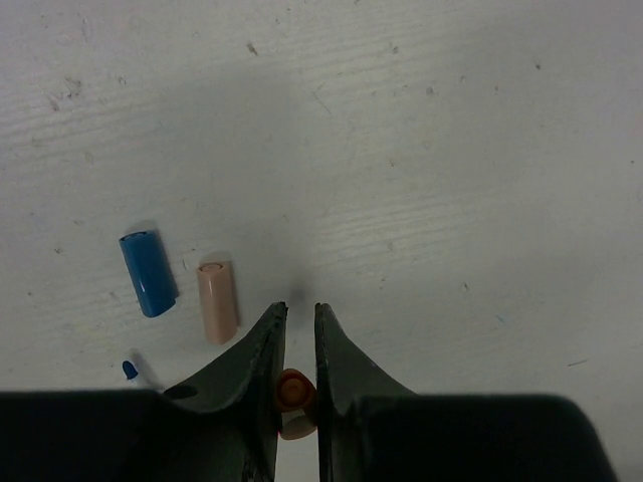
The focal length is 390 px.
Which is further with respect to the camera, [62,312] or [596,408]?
[596,408]

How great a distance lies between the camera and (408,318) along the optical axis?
176 millimetres

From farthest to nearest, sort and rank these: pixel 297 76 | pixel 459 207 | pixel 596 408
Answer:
1. pixel 596 408
2. pixel 459 207
3. pixel 297 76

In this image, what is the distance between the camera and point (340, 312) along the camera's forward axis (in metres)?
0.169

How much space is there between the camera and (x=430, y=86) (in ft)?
0.477

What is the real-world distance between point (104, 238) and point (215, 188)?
4.5 centimetres

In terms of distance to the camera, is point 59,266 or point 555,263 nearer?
point 59,266

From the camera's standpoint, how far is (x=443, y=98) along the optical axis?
0.148 meters

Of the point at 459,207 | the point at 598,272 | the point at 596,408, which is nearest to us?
the point at 459,207

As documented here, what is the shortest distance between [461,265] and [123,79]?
0.148 metres

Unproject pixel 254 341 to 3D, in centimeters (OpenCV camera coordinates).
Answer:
(-1.9, 2.6, 10.2)

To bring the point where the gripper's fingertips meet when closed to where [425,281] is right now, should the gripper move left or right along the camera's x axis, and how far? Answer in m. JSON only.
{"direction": "right", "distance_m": 0.051}

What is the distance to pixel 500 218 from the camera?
167mm

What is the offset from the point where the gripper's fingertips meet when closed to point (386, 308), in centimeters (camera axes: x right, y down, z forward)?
(3.4, 0.4, 2.4)

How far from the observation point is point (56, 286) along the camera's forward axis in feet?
0.482

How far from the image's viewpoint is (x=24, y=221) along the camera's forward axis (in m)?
0.138

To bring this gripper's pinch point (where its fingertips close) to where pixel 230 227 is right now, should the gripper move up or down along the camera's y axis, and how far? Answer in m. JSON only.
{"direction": "up", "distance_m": 0.031}

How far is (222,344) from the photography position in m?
0.165

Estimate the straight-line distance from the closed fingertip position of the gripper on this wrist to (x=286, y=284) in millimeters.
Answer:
18

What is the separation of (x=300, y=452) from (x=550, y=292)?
142mm

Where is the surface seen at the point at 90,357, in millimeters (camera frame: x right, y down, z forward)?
(-97, 46, 158)

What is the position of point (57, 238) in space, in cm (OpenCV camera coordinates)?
(-9.9, -0.2, 14.2)

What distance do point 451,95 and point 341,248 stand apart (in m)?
0.072

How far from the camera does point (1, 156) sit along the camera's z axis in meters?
0.130

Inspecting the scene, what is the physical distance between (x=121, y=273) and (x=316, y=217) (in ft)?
0.257

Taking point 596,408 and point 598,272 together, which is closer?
point 598,272

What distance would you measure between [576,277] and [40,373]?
238 mm
